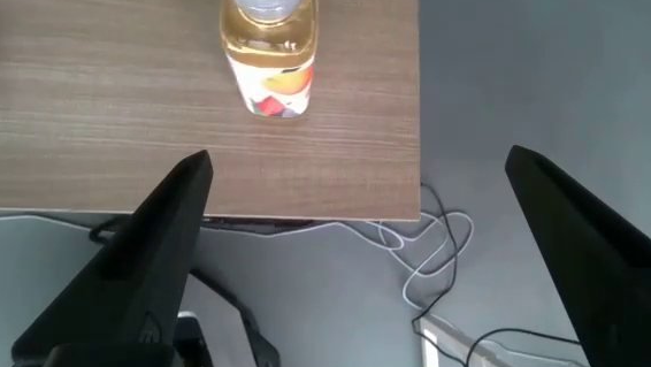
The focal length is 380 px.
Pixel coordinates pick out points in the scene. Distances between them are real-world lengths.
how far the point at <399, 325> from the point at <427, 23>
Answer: About 93.5 cm.
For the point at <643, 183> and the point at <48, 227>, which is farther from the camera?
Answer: Farther: the point at <643, 183>
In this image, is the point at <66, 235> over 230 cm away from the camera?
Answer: no
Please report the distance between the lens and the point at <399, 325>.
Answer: Its depth is about 104.7 cm.
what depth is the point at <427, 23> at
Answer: Roughly 121.0 cm from the viewpoint.
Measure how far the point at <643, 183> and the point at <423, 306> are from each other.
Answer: Around 81.6 cm.
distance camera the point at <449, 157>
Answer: It's about 114.2 cm away.
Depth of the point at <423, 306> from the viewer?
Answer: Depth: 107.2 cm.
